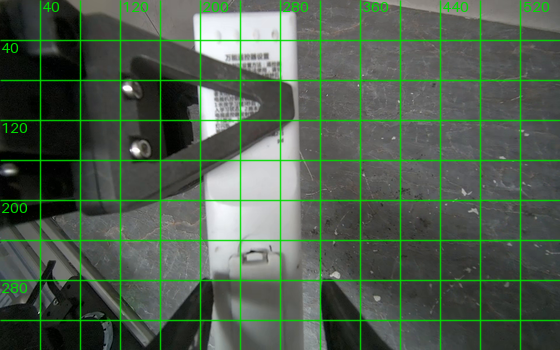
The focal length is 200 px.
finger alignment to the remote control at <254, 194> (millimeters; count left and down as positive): +5, -37
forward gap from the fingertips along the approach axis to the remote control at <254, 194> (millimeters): 19
